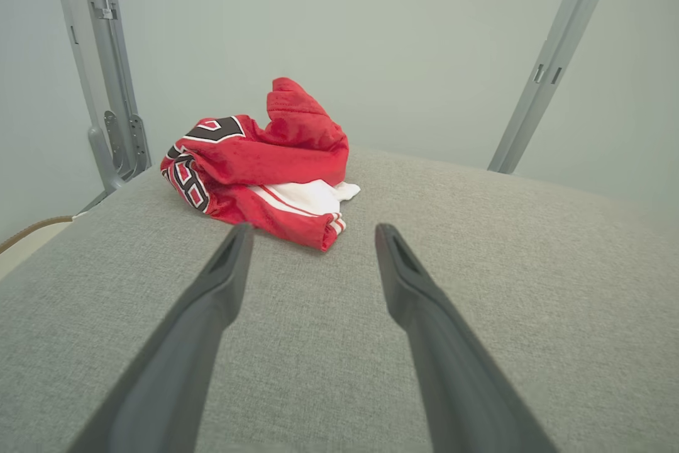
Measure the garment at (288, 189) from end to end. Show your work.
True size ≈ 15.1 cm
Edge pixels: (218, 118), (336, 237)
Size in pixels = √((336 − 218)² + (237 − 118)²) = 168 px
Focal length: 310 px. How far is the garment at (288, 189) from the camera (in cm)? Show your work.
Depth = focal length × true size / size in pixels = 310 × 15.1 / 168 = 27.9 cm
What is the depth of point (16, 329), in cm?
18.4
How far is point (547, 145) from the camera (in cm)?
75.6
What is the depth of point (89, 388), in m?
0.162
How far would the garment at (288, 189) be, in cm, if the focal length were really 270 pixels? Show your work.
Depth = focal length × true size / size in pixels = 270 × 15.1 / 168 = 24.3 cm
